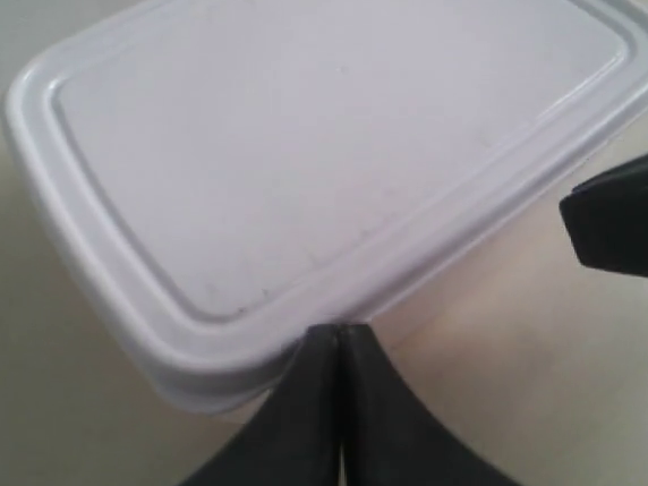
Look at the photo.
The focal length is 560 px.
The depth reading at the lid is 5.8 in.
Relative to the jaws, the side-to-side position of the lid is 0.8 in left.
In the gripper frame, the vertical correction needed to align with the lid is 1.4 in up.
